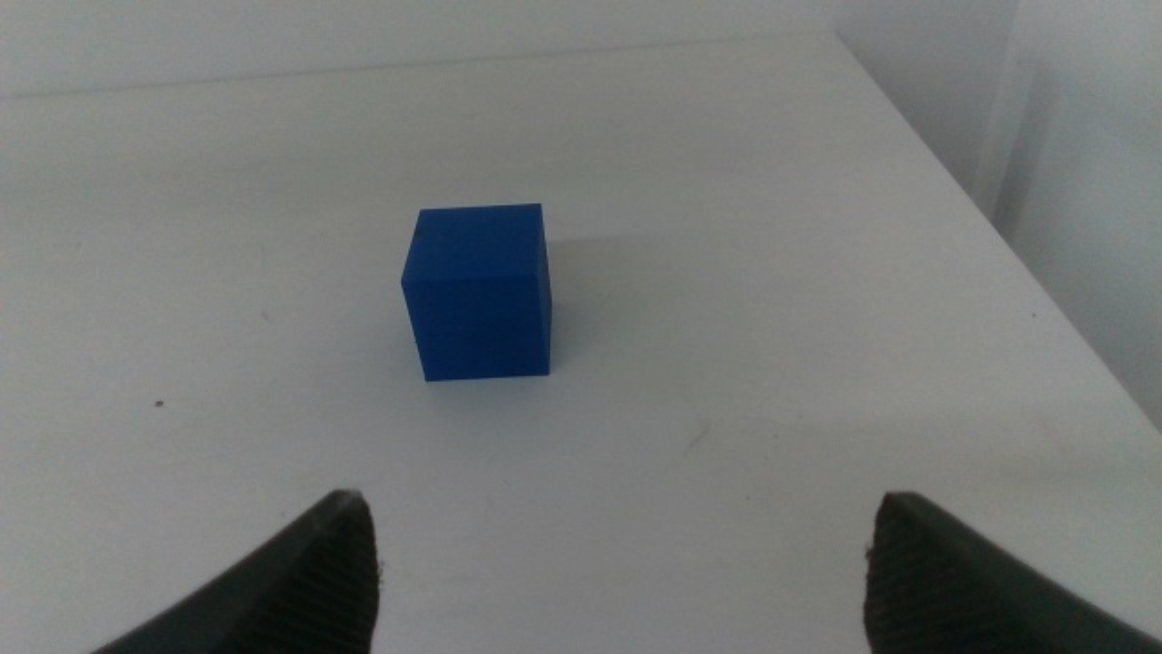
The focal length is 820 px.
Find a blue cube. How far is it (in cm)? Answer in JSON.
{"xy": [478, 297], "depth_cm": 30.5}
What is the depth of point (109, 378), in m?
0.347
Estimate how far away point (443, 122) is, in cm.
52.8
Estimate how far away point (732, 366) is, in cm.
32.9
